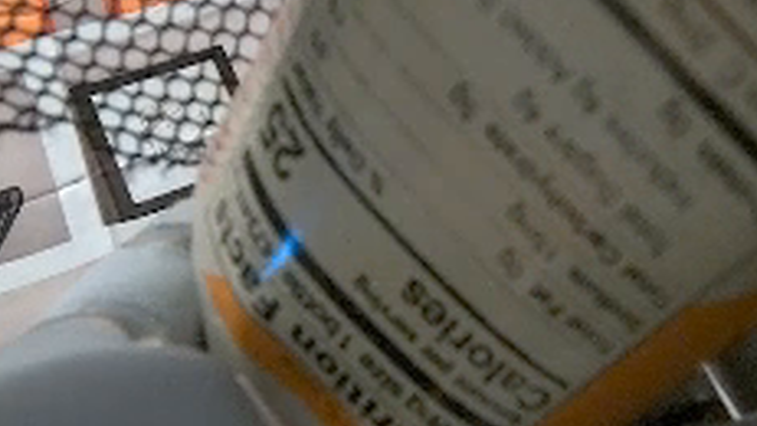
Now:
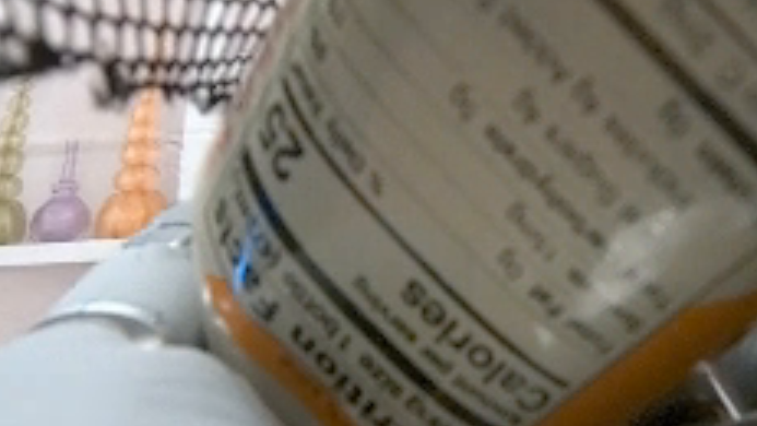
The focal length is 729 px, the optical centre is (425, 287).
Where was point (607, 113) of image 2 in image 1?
moved
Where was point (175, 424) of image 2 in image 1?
moved
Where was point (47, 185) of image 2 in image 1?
out of view
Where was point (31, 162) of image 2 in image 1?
out of view
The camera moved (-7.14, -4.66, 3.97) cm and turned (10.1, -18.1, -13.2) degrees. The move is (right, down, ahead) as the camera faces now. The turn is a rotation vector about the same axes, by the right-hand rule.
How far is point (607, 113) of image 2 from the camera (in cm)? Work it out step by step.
Match in image 1: it moved, so can't triangulate
Estimated depth ≈ 5.7 cm
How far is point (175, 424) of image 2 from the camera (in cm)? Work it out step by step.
Match in image 1: it moved, so can't triangulate
Estimated depth ≈ 6.1 cm
